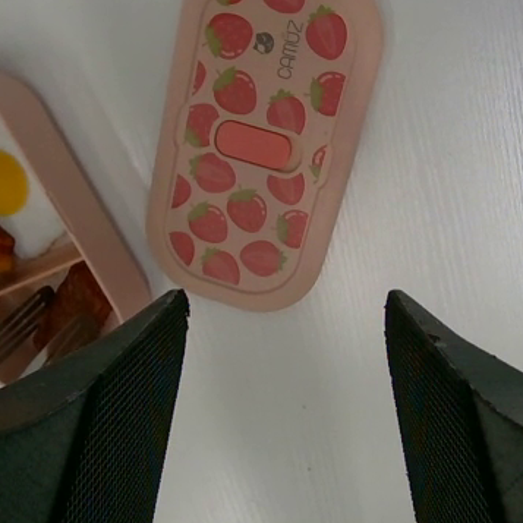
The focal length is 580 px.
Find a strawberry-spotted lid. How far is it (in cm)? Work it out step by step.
Location: (282, 37)
Edges: (166, 106), (354, 150)
Apparent size = √((354 − 166)² + (150 − 106)²) = 193 px
True size ≈ 10.2 cm
Distance = focal length × true size ÷ apparent size = 580 × 10.2 ÷ 193 = 30.7 cm
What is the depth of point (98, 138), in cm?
32.3
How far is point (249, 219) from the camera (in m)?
0.311
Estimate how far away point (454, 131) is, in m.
0.284
